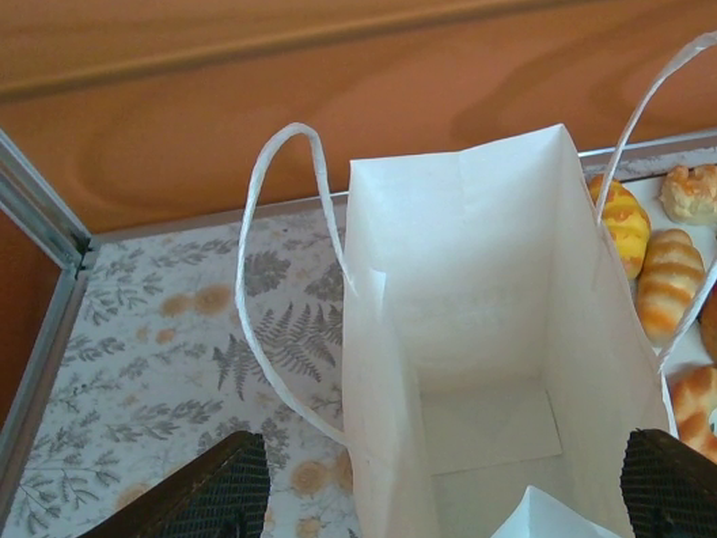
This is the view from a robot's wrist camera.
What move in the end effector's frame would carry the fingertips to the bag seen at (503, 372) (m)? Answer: Right by 0.053 m, down by 0.205 m, forward by 0.297 m.
